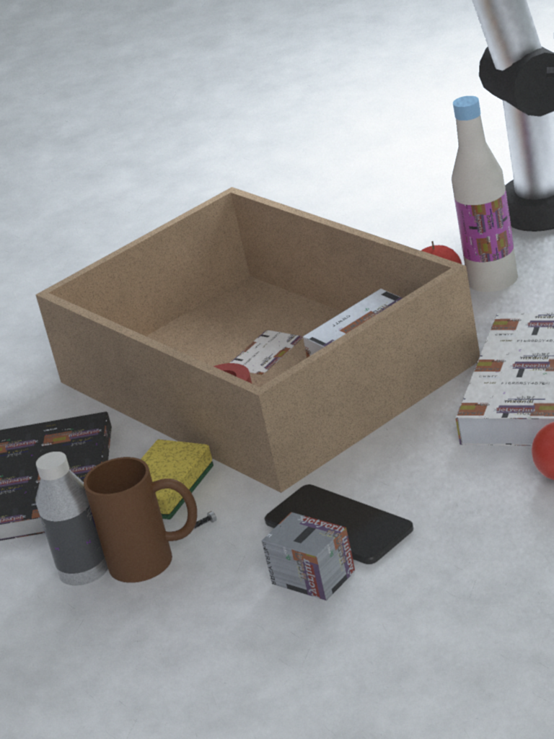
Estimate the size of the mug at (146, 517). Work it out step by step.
True size ≈ 11.9 cm
Edges: (129, 457), (162, 572)
Size in the image = √((162 − 129)² + (572 − 457)²) = 120 px
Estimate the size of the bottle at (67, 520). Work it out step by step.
True size ≈ 14.0 cm
Edges: (48, 453), (85, 584)
Size in the image = √((85 − 48)² + (584 − 453)²) = 136 px
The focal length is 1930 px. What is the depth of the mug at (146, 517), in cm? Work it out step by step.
Distance from the camera = focal length × true size / size in the image = 1930 × 11.9 / 120 = 191.4 cm
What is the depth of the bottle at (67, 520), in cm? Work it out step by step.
Distance from the camera = focal length × true size / size in the image = 1930 × 14.0 / 136 = 198.7 cm
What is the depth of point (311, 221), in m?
2.246
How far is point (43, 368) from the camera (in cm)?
231.3
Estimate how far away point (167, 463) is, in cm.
202.9
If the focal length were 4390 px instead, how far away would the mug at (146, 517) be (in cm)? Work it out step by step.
Distance from the camera = focal length × true size / size in the image = 4390 × 11.9 / 120 = 435.3 cm
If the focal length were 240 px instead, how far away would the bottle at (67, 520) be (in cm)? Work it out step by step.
Distance from the camera = focal length × true size / size in the image = 240 × 14.0 / 136 = 24.7 cm
